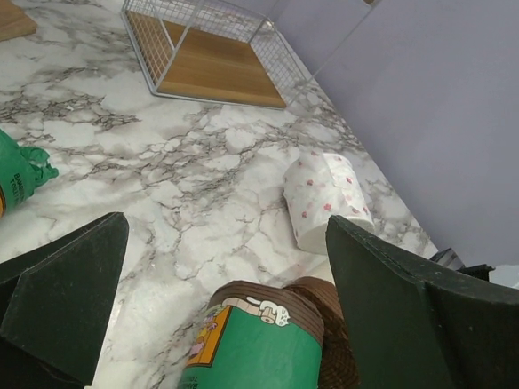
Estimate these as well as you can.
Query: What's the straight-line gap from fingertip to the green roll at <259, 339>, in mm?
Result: 177 millimeters
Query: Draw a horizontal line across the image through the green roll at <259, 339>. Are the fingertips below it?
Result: no
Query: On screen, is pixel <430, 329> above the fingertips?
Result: no
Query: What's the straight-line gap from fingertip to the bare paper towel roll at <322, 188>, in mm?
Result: 353 millimeters
